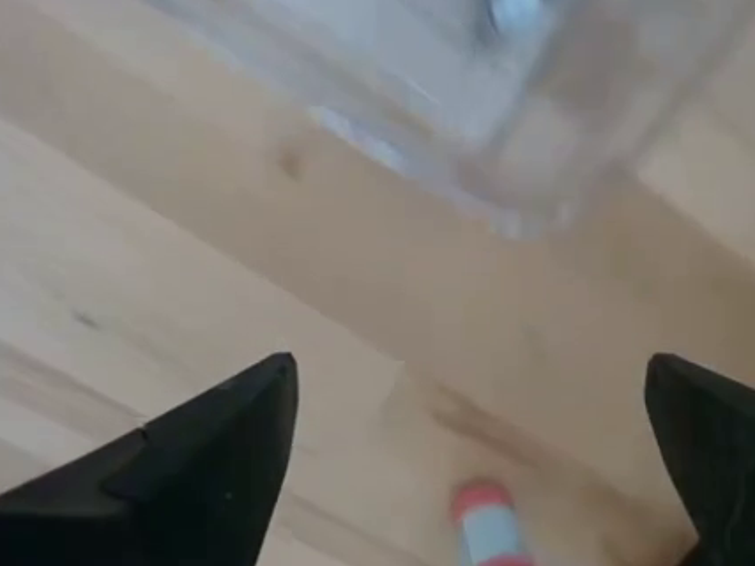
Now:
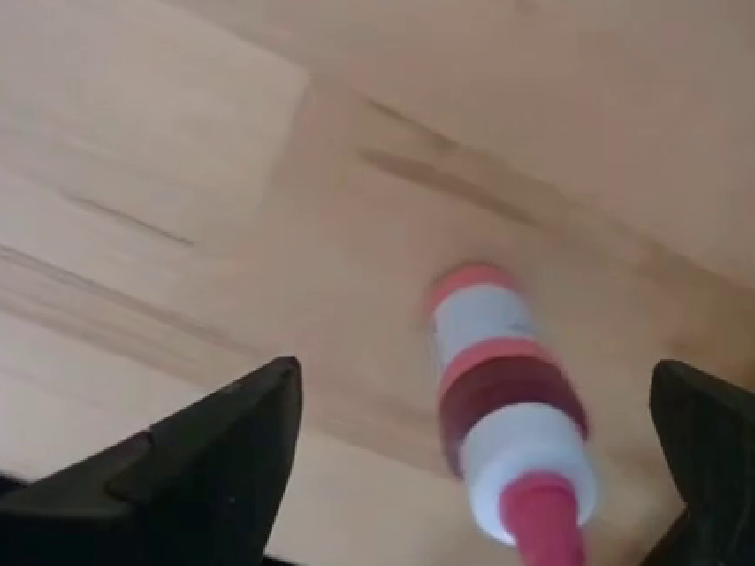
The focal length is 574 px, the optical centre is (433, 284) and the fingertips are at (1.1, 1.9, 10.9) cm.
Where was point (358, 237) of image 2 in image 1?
[417, 458]
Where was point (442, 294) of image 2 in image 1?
[466, 498]
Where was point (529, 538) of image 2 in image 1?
out of view
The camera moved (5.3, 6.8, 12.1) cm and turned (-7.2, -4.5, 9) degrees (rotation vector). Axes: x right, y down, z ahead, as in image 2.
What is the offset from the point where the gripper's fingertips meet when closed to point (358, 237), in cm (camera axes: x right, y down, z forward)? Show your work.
Match in image 1: (417, 458)
Lens distortion: small
Without the rotation = (417, 458) rotated by (7.2, 4.5, -9) degrees = (483, 379)
Disparity in y = 379 - 237 = 142 px
Pixels from centre = 379 - 284 = 95 px
Depth = (focal length * move down - pixels from centre * move ahead) / disparity = (574 * 6.8 - 95 * 12.1) / 142 = (3903.2 - 1149.5) / 142 = 2753.7 / 142 = 19.4 cm
Right of the camera = (x - centre x) * depth / focal length = (358 - 433) * 19.4 / 574 = -2.5 cm
Down from the camera = (y - centre y) * depth / focal length = (237 - 284) * 19.4 / 574 = -1.6 cm
From the fingertips = (right, down, depth) - fingertips = (-2.5, -1.6, 19.4) - (1.1, 1.9, 10.9) = (-3.6, -3.5, 8.5) cm
Would the fingertips close on that exact spot? no
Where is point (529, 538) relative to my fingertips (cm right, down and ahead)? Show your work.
Match in image 1: out of view, so can't triangulate
Estimated depth ~ 10.4 cm
Right of the camera = (x - centre x) * depth / focal length = (529 - 433) * 10.4 / 574 = 1.7 cm
Down from the camera = (y - centre y) * depth / focal length = (538 - 284) * 10.4 / 574 = 4.6 cm
From the fingertips = (right, down, depth) - fingertips = (1.7, 4.6, 10.4) - (1.1, 1.9, 10.9) = (0.6, 2.7, -0.5) cm
Would the fingertips close on that exact spot? no
